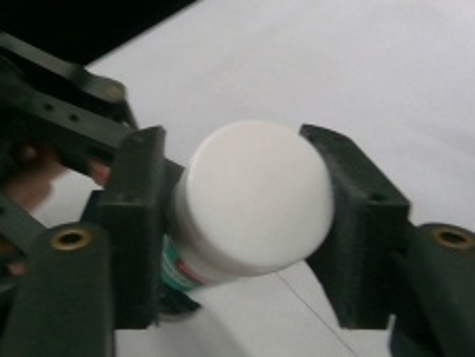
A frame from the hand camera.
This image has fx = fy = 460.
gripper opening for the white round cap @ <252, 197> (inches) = 1
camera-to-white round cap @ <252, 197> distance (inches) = 3
